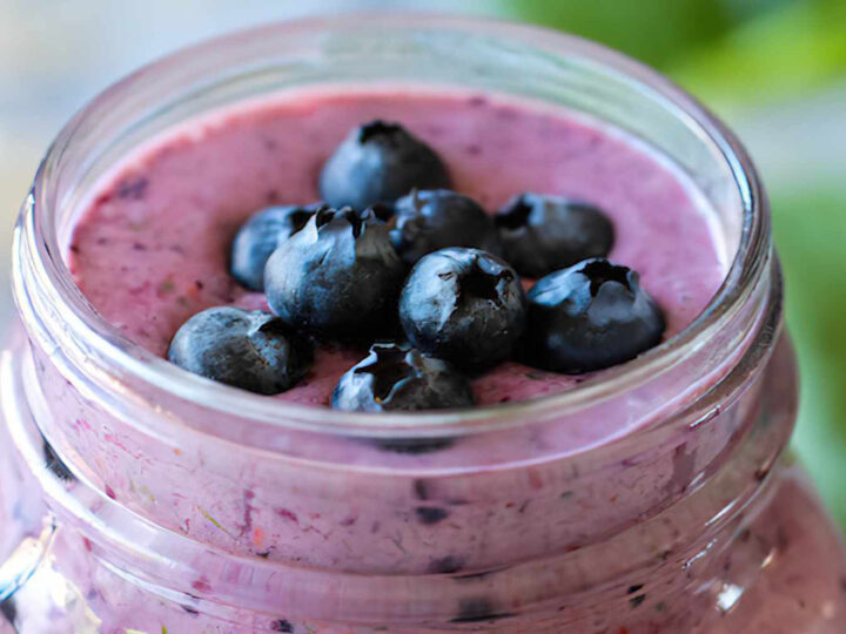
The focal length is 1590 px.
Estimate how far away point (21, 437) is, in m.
0.17
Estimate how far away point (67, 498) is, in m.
0.16
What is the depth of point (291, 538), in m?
0.14
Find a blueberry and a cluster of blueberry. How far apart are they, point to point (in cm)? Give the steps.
Blueberry: at (241, 350), depth ≈ 15.0 cm
Cluster of blueberry: at (423, 301), depth ≈ 14.8 cm
Gap across the image ≈ 1.8 cm
Depth gap = 15.0 - 14.8 = 0.2 cm
Straight-line distance = sqrt(gap across the image^2 + depth gap^2) = sqrt(1.8^2 + 0.2^2) = 1.8 cm
